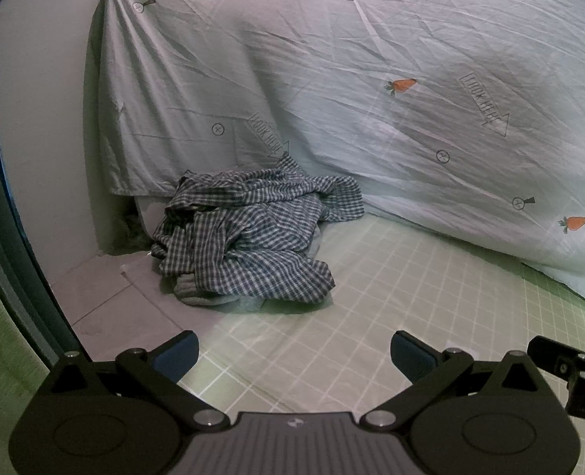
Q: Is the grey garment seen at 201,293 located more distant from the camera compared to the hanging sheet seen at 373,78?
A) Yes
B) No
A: B) No
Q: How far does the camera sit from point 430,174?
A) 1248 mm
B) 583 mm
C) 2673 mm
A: B) 583 mm
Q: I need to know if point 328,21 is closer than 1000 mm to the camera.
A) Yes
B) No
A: A) Yes
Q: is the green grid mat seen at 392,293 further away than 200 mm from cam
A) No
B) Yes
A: B) Yes
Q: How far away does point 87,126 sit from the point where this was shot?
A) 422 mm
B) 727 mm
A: A) 422 mm
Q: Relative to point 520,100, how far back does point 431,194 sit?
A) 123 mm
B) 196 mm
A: B) 196 mm
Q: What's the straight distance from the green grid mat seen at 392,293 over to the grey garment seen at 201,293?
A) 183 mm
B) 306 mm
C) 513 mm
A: B) 306 mm
